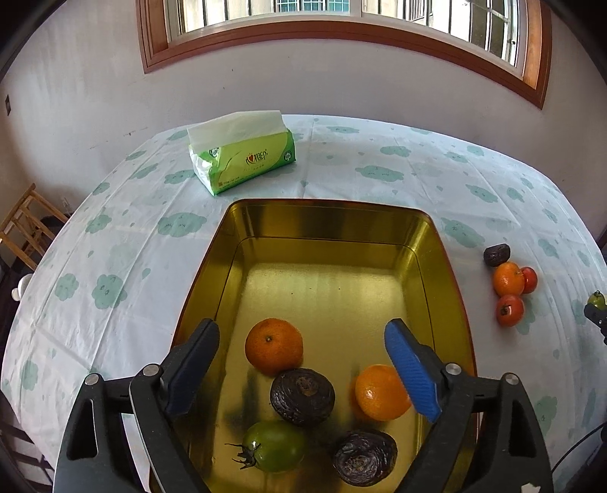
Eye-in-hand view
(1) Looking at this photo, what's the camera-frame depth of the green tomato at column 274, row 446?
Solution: 9.4 centimetres.
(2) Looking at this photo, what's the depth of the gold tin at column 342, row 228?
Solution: 20.9 centimetres.
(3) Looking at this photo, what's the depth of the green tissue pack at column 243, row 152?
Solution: 26.8 centimetres.
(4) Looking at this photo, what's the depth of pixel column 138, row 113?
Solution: 66.0 centimetres.
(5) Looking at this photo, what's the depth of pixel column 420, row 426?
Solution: 11.6 centimetres.
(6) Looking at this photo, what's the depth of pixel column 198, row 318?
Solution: 14.6 centimetres.
